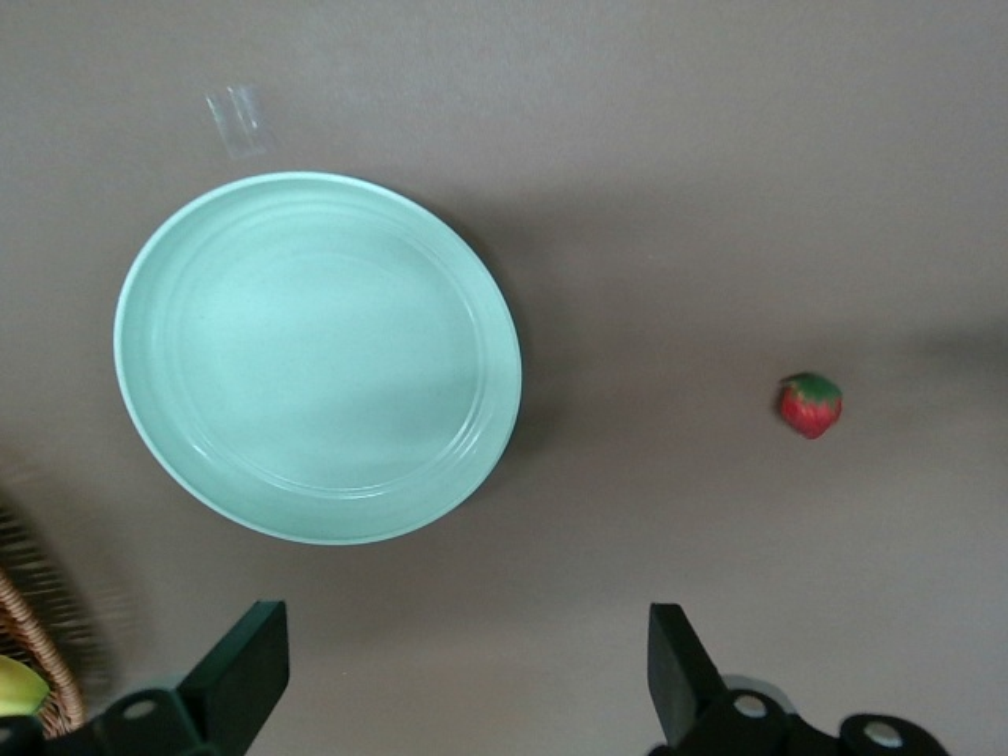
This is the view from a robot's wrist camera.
A case fits the plate seen at [317, 345] snugly. Would there be room to spare if the red strawberry seen at [810, 397] were put in it instead? Answer: yes
If both were equally far from the lens, would the red strawberry seen at [810, 397] block more of the view behind it than the plate seen at [317, 345]? Answer: no
